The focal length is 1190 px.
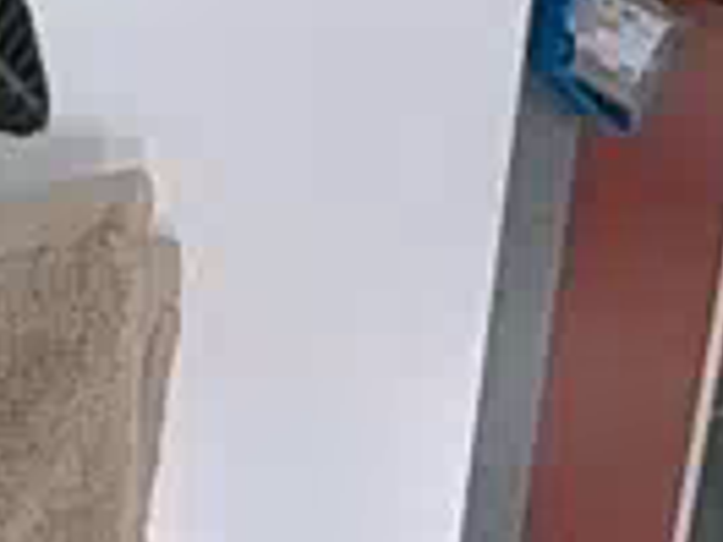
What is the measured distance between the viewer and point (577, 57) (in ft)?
6.362

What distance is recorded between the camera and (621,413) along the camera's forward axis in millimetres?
2540

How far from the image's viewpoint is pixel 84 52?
307 mm

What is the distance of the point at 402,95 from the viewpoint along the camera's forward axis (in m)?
0.401

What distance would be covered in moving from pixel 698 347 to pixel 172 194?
265.5 centimetres

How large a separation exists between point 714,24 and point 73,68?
2450 mm

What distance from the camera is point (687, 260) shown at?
2682 mm

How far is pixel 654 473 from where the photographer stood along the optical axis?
108.94 inches

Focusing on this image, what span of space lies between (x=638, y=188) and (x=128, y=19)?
2173 mm

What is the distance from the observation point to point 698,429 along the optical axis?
115.95 inches

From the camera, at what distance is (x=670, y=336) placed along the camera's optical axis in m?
2.687

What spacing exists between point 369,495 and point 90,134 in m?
0.171

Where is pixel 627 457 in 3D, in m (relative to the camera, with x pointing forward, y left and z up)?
(2.602, -0.601, -0.419)

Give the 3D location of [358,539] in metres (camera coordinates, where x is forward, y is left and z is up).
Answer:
(0.419, 0.000, -0.096)

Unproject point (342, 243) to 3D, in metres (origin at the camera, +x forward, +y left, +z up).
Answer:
(0.388, 0.005, 0.008)

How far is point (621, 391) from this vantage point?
2514mm

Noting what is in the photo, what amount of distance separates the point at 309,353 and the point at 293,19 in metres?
0.103

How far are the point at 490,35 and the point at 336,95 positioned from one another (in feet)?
0.271
